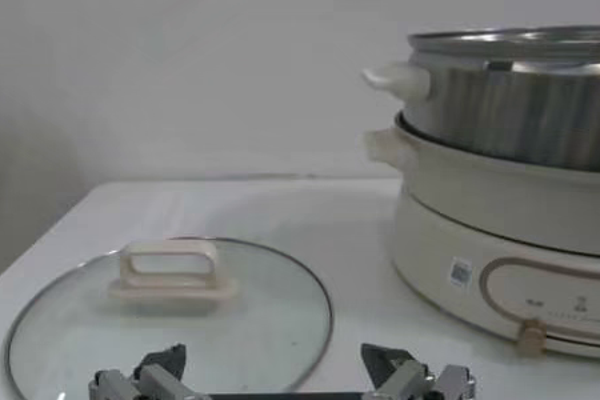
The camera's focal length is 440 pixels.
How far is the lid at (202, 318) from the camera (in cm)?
37.8
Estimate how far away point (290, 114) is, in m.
0.680
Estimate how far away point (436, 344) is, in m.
0.353
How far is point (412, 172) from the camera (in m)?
0.377
